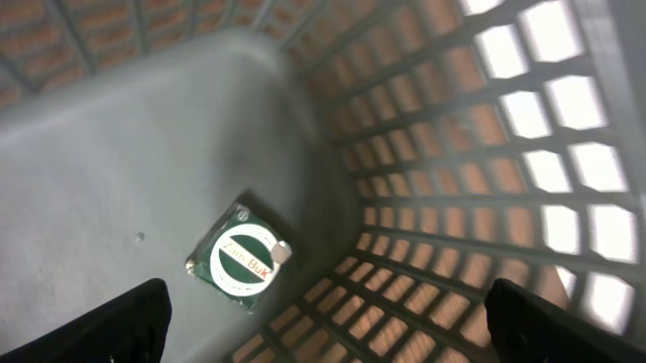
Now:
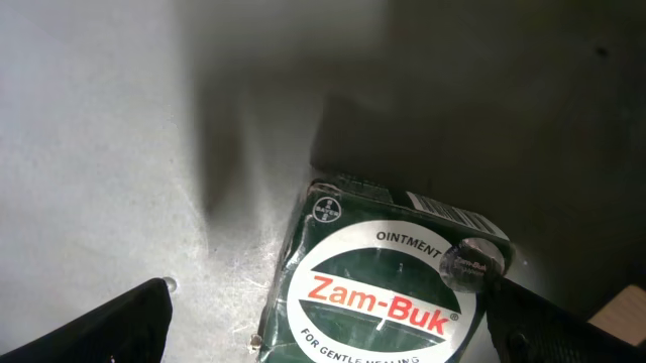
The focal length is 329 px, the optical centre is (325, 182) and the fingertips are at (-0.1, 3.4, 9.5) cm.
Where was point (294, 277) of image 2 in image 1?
[220, 237]
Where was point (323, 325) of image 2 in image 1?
[223, 262]
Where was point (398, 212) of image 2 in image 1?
[264, 225]
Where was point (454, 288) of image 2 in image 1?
[274, 260]
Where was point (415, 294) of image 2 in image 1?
[260, 259]
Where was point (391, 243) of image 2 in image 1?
[258, 236]
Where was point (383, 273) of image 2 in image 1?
[252, 247]
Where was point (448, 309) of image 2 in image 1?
[269, 268]
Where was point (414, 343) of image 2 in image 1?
[253, 280]
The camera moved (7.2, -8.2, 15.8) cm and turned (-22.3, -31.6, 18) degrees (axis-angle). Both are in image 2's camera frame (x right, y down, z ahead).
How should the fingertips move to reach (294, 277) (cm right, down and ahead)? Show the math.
In image 1: (220, 237)
Lens distortion: small
Corrected for the turn = (220, 237) rotated by (22.3, 31.6, -18) degrees = (407, 106)
Parallax in y = 106 − 277 = -171 px
Pixels from centre = 106 − 182 = -76 px
Depth = (focal length × move down − pixels from centre × move ahead) / parallax = (329 × (-8.2) − (-76) × 15.8) / (-171) = (-2697.8 − (-1200.8)) / (-171) = -1497 / (-171) = 8.8 cm
Right of the camera = (x − centre x) × depth / focal length = (294 − 325) × 8.8 / 329 = -0.8 cm
Down from the camera = (y − centre y) × depth / focal length = (277 − 182) × 8.8 / 329 = 2.5 cm
Offset = (right, down, depth) − fingertips = (-0.8, 2.5, 8.8) − (-0.1, 3.4, 9.5) = (-0.7, -0.9, -0.7) cm
Between the fingers? maybe
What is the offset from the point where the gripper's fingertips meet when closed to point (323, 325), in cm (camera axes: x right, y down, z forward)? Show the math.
In image 1: (223, 262)
Lens distortion: small
Corrected for the turn = (223, 262) rotated by (22.3, 31.6, -18) degrees = (418, 129)
Parallax in y = 129 − 325 = -196 px
Pixels from centre = 129 − 182 = -53 px
Depth = (focal length × move down − pixels from centre × move ahead) / parallax = (329 × (-8.2) − (-53) × 15.8) / (-196) = (-2697.8 − (-837.4)) / (-196) = -1860.4 / (-196) = 9.5 cm
Right of the camera = (x − centre x) × depth / focal length = (323 − 325) × 9.5 / 329 = -0.1 cm
Down from the camera = (y − centre y) × depth / focal length = (325 − 182) × 9.5 / 329 = 4.1 cm
Offset = (right, down, depth) − fingertips = (-0.1, 4.1, 9.5) − (-0.1, 3.4, 9.5) = (0.0, 0.7, 0.0) cm
Between the fingers? yes
